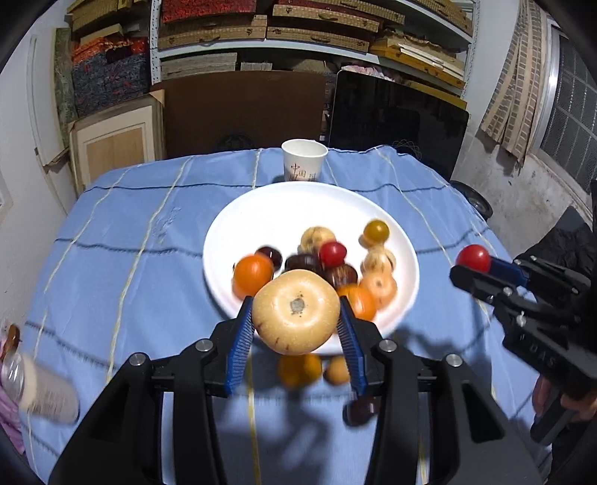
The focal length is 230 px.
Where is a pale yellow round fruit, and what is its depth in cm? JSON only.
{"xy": [296, 312], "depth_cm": 9.6}
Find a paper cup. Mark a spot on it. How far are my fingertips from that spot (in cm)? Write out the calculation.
Where the fingertips would meet: at (294, 305), depth ≈ 13.1 cm
Paper cup: at (304, 164), depth ≈ 32.5 cm
Forward = object depth - fingertip depth = 32.5 - 13.1 = 19.4 cm
Right of the fingertips ≈ 1.4 cm
Down from the fingertips ≈ -15.5 cm
Distance = sqrt(forward^2 + right^2 + down^2) = sqrt(19.4^2 + 1.4^2 + (-15.5)^2) = 24.9 cm
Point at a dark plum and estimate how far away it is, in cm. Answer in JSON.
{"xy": [360, 409], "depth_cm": 14.9}
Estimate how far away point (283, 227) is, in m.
0.32
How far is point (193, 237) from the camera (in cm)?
29.4
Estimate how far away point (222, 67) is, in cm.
83.5
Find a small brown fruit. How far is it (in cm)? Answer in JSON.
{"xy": [335, 369], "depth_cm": 17.7}
